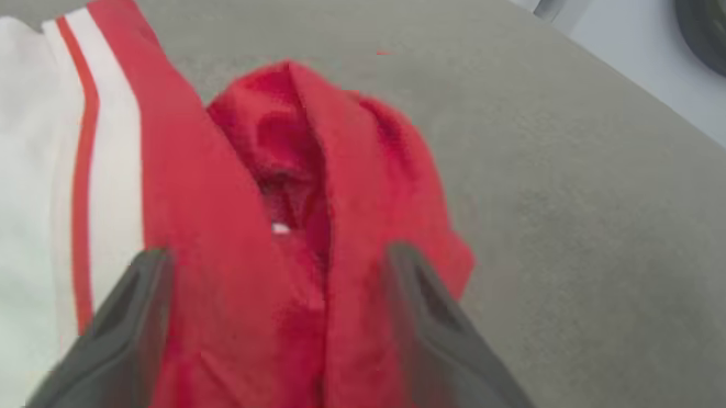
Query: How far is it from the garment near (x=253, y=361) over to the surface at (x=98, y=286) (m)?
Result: 0.038 meters
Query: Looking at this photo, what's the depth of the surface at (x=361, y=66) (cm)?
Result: 34.2 centimeters
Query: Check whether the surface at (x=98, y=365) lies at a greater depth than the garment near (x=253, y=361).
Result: No
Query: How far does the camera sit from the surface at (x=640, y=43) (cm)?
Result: 91.1 centimeters
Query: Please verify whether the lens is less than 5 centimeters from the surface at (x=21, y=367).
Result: No
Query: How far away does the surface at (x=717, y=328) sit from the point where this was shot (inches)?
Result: 11.4 inches
